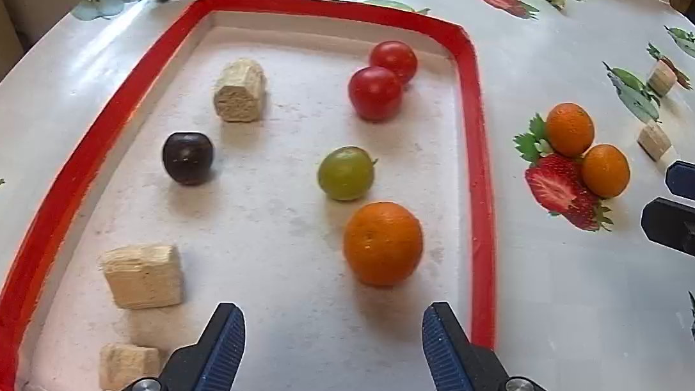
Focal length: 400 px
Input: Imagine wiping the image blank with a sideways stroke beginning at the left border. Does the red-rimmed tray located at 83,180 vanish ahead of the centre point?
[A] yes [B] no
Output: [A] yes
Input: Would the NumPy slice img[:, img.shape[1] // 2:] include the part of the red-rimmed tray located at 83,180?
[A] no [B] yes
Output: [A] no
